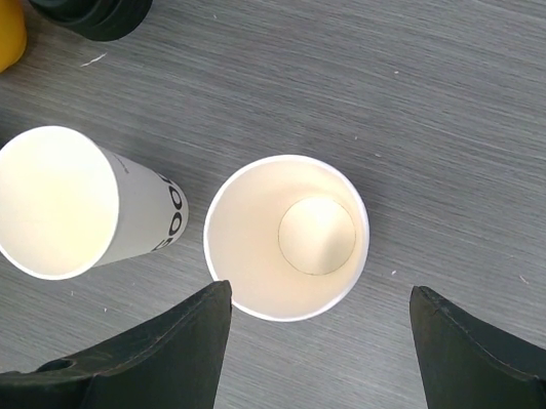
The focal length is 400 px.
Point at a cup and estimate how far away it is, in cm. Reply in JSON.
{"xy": [286, 231], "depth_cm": 31.4}
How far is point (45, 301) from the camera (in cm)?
35.6
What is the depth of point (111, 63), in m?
0.338
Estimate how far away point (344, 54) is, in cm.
30.9
